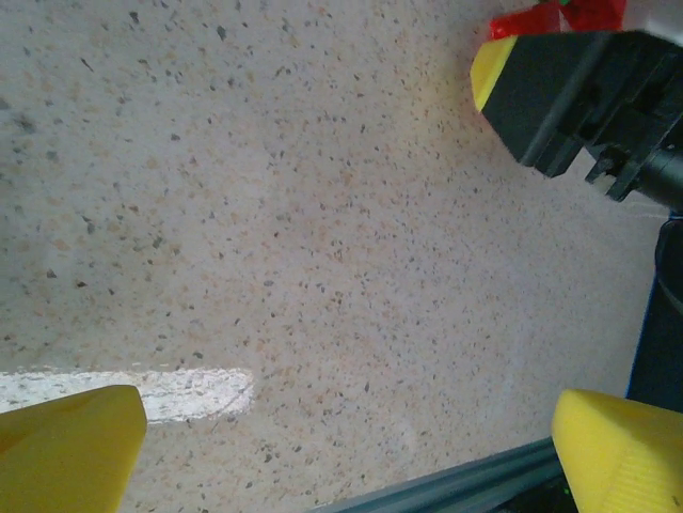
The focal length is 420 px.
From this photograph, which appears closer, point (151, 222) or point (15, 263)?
point (15, 263)

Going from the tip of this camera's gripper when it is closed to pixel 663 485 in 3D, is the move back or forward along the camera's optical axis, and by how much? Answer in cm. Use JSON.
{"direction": "back", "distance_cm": 3.1}

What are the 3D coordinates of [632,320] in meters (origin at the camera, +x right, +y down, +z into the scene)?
(0.411, 0.091, 0.581)

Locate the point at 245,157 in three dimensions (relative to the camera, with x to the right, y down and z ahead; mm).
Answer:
(-35, -36, 154)

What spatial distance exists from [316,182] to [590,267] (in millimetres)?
370

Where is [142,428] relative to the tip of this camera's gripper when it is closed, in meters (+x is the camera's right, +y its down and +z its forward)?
(-0.047, 0.005, 0.002)

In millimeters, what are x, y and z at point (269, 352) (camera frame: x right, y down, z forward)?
(-30, 41, 175)

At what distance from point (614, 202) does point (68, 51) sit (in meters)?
0.498

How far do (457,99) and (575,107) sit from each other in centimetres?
7.1

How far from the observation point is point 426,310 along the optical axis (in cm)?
24.6

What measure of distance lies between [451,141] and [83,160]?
0.603 feet

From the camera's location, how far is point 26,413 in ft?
0.247

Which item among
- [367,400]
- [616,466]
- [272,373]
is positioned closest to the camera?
[616,466]

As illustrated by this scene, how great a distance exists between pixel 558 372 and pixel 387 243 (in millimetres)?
307

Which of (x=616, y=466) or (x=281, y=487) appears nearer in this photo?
(x=616, y=466)

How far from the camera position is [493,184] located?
10.75 inches

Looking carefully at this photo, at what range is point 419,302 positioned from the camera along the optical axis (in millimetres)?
241

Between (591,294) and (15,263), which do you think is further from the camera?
(591,294)

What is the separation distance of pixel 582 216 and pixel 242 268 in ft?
1.153

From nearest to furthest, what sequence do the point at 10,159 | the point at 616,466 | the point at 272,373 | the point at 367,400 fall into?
the point at 616,466, the point at 10,159, the point at 272,373, the point at 367,400

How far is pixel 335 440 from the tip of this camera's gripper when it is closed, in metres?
0.134

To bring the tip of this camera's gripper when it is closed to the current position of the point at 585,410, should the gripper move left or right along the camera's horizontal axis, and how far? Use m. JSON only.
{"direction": "right", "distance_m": 0.047}

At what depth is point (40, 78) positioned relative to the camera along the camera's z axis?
111 millimetres

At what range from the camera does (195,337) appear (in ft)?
0.500

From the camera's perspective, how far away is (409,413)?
252 millimetres

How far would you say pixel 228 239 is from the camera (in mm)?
155

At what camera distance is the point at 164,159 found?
0.443ft
